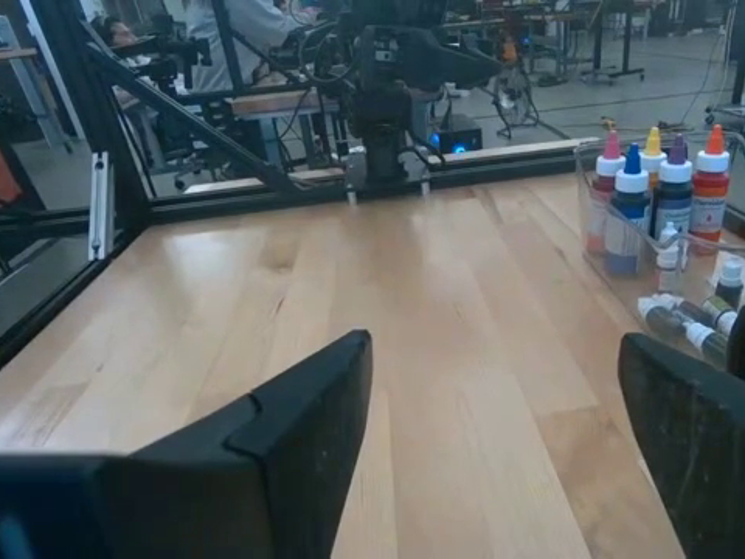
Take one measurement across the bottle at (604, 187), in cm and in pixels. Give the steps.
Physical size: about 11.6 cm
Edge pixels: (590, 253), (616, 134)
Size in pixels = sqrt((616 - 590)^2 + (253 - 134)^2) = 122 px
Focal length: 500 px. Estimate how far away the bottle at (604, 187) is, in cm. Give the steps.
Depth = focal length * physical size / size in pixels = 500 * 11.6 / 122 = 47.5 cm
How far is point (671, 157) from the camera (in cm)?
44.4
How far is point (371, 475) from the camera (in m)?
0.291
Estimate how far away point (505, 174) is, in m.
0.744
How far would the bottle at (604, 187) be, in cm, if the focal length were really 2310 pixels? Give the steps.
Depth = focal length * physical size / size in pixels = 2310 * 11.6 / 122 = 219.6 cm
